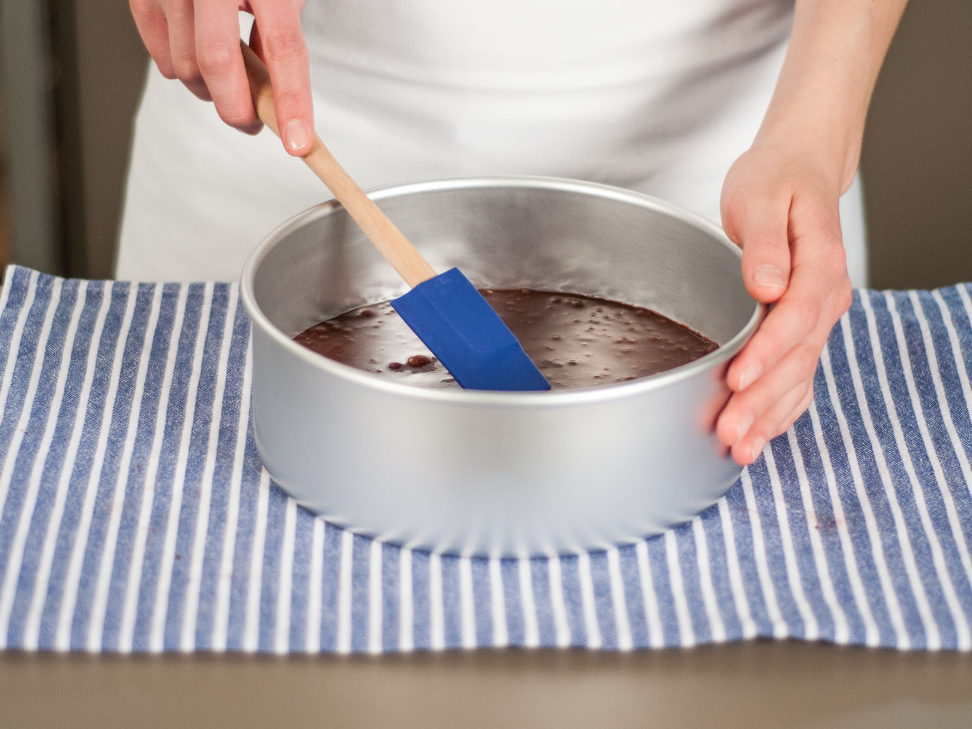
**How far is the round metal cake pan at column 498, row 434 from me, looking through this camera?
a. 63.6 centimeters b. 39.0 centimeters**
a.

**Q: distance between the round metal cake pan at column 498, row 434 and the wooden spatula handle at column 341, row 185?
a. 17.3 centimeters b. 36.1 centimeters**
a.

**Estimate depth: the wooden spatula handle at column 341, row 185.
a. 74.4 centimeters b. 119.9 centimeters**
a.

